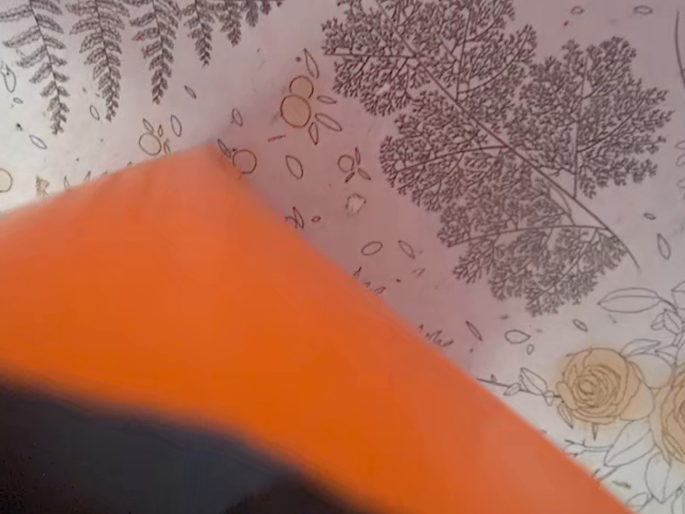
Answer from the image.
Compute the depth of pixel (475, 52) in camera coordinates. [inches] Looks like 8.7 in.
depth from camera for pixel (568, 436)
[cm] 24.7 cm, roughly.
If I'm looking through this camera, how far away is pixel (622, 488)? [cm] Looks like 25.4 cm.
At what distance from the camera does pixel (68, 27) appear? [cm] It's roughly 20.0 cm from the lens.
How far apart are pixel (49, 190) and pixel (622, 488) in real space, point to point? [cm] I get 23.3 cm.
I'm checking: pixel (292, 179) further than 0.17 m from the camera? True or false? True.
